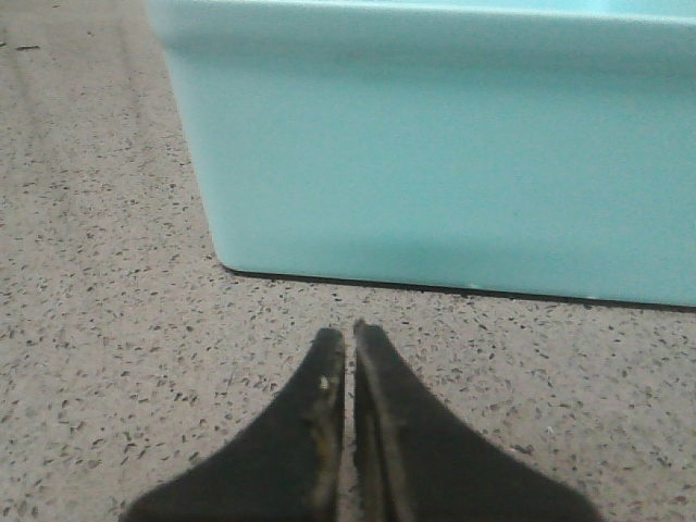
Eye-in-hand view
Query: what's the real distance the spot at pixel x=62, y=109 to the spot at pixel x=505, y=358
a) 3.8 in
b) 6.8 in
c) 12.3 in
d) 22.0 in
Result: c)
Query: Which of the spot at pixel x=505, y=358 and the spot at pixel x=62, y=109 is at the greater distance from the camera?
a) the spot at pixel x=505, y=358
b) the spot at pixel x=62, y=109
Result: b)
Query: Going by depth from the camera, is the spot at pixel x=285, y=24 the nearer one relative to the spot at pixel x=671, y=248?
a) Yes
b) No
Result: a)
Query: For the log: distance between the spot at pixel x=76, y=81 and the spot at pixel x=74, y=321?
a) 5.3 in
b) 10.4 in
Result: b)
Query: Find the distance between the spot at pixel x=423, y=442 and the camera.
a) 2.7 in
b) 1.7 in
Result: a)
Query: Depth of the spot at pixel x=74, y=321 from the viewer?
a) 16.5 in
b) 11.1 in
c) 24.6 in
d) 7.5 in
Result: d)
